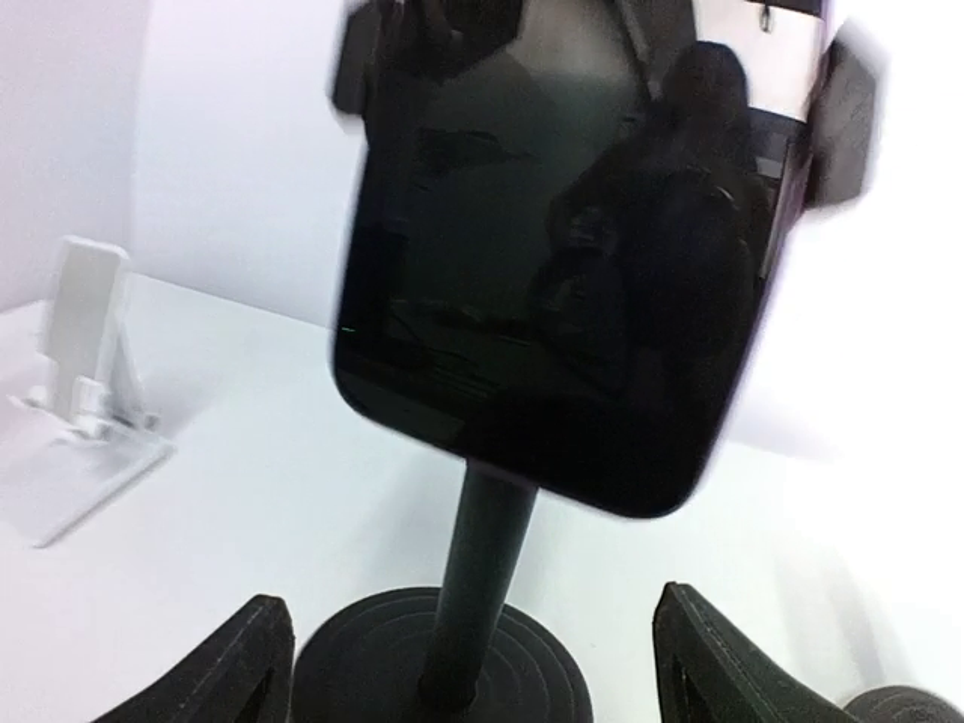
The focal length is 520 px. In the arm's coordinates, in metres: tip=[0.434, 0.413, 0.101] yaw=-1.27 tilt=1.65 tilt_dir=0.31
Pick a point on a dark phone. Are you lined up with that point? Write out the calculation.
Dark phone: at (577, 210)
Spot straight below the gripper: below the picture
Offset right in the picture: about 0.005 m
Offset up in the picture: about 0.009 m
Picture right, in the arm's axes = (cos(yaw), sin(yaw)) = (cos(-1.27), sin(-1.27)) = (0.296, -0.955)
Picture up, in the arm's axes = (-sin(yaw), cos(yaw)) = (0.955, 0.296)
Move = offset right * picture right + offset up * picture up = 0.005 * (0.296, -0.955) + 0.009 * (0.955, 0.296) = (0.010, -0.002) m
Target = tip + move = (0.434, 0.413) + (0.010, -0.002) = (0.444, 0.411) m
Length of the move = sqrt(0.010^2 + (-0.002)^2) = 0.010 m
Lined up (within 0.02 m)? 0.010 < 0.02, so yes
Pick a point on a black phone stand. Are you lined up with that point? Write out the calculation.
Black phone stand: at (446, 674)
Spot straight below the gripper: below the picture
Offset right in the picture: about 0.002 m
Offset up in the picture: about 0.028 m
Picture right, in the arm's axes = (cos(yaw), sin(yaw)) = (cos(-1.27), sin(-1.27)) = (0.296, -0.955)
Picture up, in the arm's axes = (-sin(yaw), cos(yaw)) = (0.955, 0.296)
Move = offset right * picture right + offset up * picture up = 0.002 * (0.296, -0.955) + 0.028 * (0.955, 0.296) = (0.027, 0.006) m
Target = tip + move = (0.434, 0.413) + (0.027, 0.006) = (0.461, 0.419) m
Length of the move = sqrt(0.027^2 + 0.006^2) = 0.028 m
Lined up (within 0.02 m)? 0.028 >= 0.02, so no
